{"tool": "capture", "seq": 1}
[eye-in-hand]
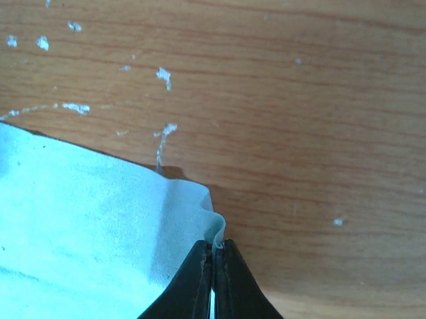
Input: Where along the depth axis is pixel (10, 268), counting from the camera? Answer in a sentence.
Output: Pixel (10, 268) sits about 11.5 centimetres away.
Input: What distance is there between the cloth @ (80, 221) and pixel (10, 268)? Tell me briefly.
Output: roughly 4.4 centimetres
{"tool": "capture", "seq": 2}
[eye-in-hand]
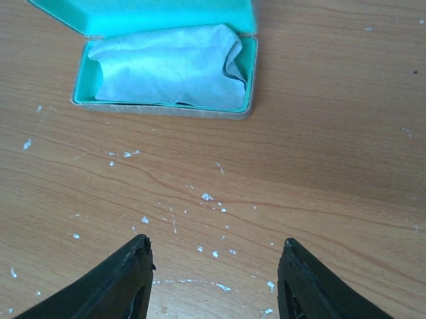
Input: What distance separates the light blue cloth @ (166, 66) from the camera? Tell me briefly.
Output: Depth: 22.1 centimetres.
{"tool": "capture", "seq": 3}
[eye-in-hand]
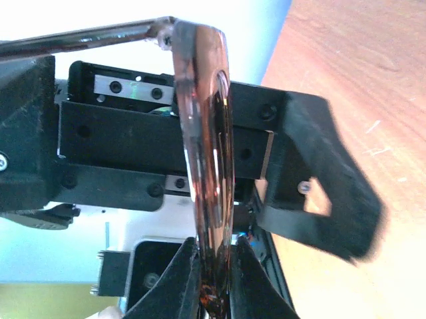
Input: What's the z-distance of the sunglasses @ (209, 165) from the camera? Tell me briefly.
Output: Roughly 6.5 centimetres from the viewpoint.
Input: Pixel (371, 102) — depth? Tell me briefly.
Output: 28.3 centimetres, roughly.
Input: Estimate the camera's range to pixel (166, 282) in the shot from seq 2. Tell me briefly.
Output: Approximately 20.3 centimetres.
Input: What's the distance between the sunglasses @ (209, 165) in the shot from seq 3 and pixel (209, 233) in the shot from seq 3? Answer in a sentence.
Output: It's about 2.0 centimetres.
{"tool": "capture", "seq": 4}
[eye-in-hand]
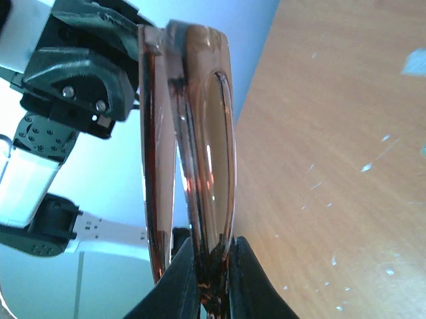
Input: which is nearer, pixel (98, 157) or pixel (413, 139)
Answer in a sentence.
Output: Pixel (413, 139) is closer to the camera.
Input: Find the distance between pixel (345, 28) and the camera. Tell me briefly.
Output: 36.1 centimetres from the camera.
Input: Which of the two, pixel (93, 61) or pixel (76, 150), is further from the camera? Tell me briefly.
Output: Looks like pixel (76, 150).
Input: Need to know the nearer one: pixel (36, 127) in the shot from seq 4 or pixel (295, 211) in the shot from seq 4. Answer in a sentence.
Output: Pixel (36, 127) in the shot from seq 4 is closer.
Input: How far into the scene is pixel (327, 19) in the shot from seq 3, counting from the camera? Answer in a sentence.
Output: I'd estimate 37.3 centimetres.
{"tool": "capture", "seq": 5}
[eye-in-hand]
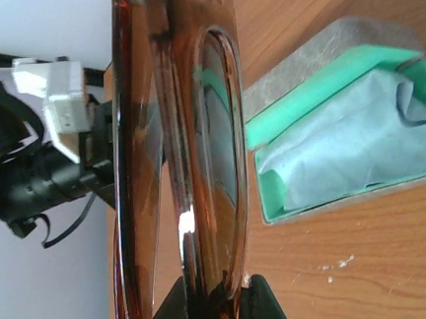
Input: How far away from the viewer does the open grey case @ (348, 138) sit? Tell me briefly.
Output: Maybe 25.3 centimetres.
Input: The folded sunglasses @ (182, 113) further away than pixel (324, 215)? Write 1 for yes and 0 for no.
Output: 0
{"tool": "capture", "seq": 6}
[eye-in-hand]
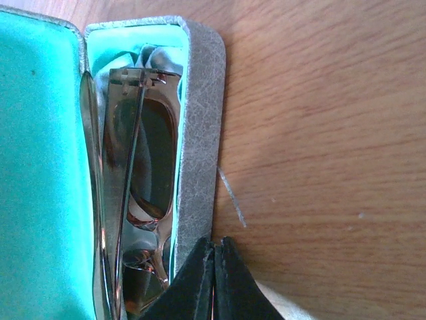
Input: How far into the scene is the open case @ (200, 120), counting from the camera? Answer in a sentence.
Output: Its depth is about 7.7 centimetres.
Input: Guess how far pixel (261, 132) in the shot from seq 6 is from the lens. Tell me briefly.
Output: Close to 7.6 centimetres.
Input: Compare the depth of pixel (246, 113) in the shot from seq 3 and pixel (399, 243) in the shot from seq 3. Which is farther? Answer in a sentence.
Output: Pixel (399, 243) in the shot from seq 3 is the more distant one.
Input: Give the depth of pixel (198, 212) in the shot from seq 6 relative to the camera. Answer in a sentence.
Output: It's 8.7 centimetres away.
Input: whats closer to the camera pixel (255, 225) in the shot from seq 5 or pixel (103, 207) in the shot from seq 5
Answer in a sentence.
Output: Pixel (255, 225) in the shot from seq 5 is nearer.
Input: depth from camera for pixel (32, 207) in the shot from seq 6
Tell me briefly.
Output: About 11.0 centimetres.
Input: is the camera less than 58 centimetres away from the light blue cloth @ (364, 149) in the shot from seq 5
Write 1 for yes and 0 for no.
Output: 1
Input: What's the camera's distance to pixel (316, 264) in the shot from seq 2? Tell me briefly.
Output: Around 7.2 centimetres.
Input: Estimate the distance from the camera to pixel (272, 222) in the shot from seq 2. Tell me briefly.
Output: Close to 19.3 centimetres.
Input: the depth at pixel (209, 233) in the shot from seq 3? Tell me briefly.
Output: Somewhere near 7.1 centimetres.
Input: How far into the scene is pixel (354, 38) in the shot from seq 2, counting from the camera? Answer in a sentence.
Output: I'd say 20.1 centimetres.
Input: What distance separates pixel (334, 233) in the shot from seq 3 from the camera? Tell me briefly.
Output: About 7.0 centimetres from the camera.
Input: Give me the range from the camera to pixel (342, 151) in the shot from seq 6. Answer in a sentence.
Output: It's 6.2 centimetres away.
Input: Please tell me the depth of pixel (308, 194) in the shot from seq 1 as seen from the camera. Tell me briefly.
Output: Roughly 8.9 centimetres.
